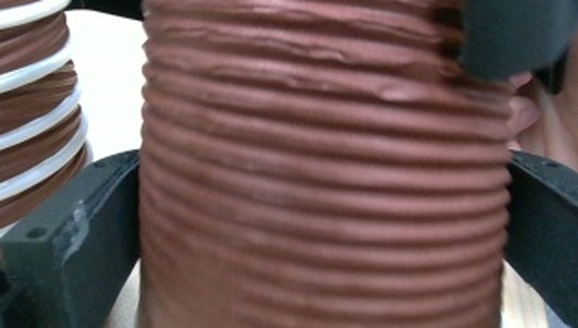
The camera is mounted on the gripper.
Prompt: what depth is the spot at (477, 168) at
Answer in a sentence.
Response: The camera is 0.061 metres from the spot at (477, 168).

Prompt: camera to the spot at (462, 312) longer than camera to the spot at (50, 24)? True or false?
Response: false

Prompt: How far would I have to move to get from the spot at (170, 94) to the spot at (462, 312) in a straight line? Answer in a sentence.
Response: They're about 0.058 metres apart.

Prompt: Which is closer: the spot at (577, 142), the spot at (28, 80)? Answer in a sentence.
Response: The spot at (28, 80) is nearer the lens.

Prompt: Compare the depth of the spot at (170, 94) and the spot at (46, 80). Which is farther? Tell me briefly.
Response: The spot at (46, 80), I'd say.

